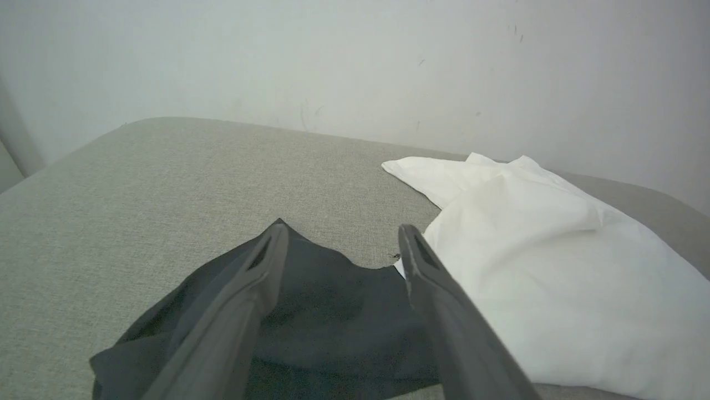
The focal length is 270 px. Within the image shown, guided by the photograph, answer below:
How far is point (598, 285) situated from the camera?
234mm

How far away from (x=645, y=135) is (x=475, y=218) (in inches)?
26.83

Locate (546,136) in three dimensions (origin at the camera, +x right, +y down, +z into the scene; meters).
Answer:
(0.449, -0.131, 0.622)

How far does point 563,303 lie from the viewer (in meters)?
0.215

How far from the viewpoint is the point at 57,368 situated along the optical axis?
152mm

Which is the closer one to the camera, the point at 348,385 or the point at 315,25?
the point at 348,385

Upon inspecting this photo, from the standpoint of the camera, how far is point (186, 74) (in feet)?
1.928

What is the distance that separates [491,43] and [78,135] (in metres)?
1.005

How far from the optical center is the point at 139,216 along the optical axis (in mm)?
248

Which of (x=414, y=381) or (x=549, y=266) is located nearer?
(x=414, y=381)

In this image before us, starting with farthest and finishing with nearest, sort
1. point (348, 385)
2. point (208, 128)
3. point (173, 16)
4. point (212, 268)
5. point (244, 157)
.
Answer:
1. point (173, 16)
2. point (208, 128)
3. point (244, 157)
4. point (212, 268)
5. point (348, 385)

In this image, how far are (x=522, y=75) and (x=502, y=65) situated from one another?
0.051m

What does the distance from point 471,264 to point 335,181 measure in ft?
0.562

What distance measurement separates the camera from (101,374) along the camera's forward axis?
0.146 metres

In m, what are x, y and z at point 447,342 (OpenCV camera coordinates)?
(0.022, 0.035, 0.063)

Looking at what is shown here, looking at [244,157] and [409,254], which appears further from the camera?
[244,157]

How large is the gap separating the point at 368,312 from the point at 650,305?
25.0 cm

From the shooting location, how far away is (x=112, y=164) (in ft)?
1.053

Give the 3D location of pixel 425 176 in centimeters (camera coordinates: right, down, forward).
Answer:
(9.5, -2.0, 35.6)

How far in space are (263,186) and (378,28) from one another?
41.1cm

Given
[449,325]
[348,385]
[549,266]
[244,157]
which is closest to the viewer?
[449,325]

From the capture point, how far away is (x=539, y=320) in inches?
7.94

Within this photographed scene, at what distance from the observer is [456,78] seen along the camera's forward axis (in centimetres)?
56.6
